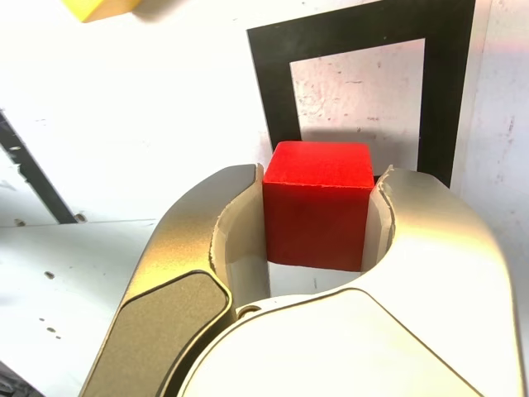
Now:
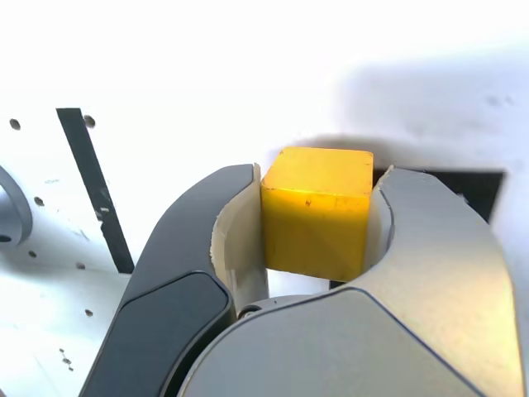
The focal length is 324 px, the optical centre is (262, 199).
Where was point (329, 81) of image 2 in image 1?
out of view
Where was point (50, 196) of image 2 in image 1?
out of view
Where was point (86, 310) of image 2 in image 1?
[46, 273]
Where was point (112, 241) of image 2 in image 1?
[37, 185]
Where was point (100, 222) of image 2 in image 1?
[17, 165]
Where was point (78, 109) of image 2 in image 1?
out of view
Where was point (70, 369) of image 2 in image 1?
[57, 337]
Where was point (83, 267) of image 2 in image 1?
[23, 224]
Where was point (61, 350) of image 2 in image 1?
[41, 319]
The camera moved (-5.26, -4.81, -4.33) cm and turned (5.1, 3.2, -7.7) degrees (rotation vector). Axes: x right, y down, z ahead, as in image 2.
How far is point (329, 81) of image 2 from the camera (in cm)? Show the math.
In image 1: out of view, so can't triangulate
Estimated depth ≈ 18.1 cm
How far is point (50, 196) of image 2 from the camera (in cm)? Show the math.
In image 1: out of view, so can't triangulate
Estimated depth ≈ 26.5 cm
